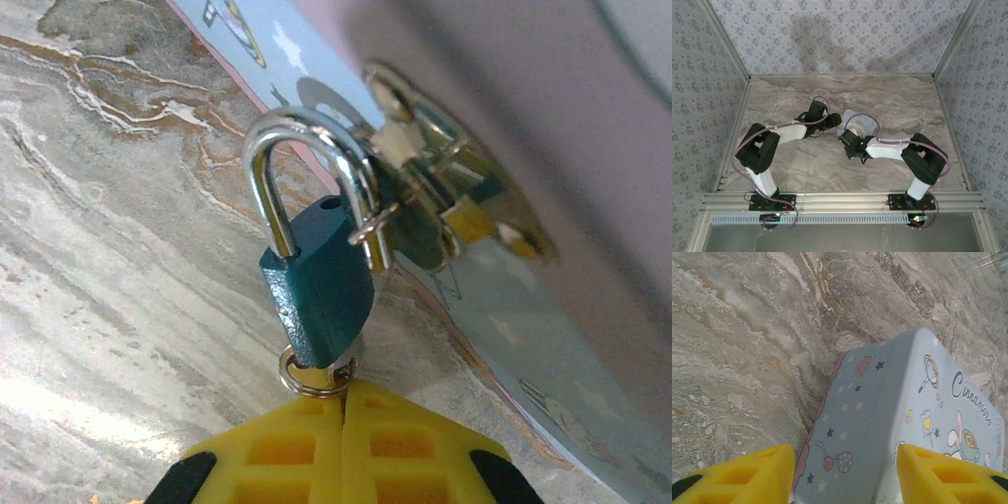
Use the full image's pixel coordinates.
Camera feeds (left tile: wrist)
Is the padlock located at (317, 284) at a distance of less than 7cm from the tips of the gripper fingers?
yes

